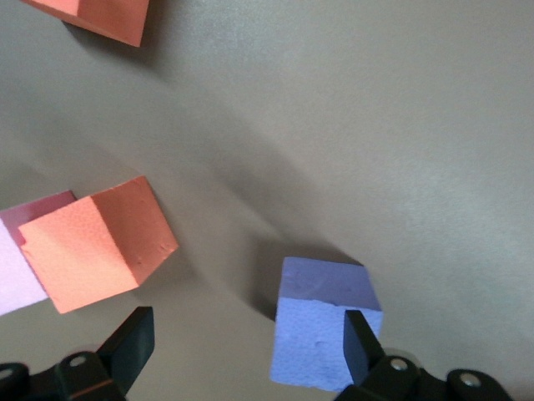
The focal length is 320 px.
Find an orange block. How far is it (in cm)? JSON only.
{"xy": [92, 250], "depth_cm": 18.5}
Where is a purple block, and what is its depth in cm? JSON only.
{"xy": [319, 290], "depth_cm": 19.5}
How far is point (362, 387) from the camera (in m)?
0.087
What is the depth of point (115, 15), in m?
0.181
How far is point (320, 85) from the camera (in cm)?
20.7
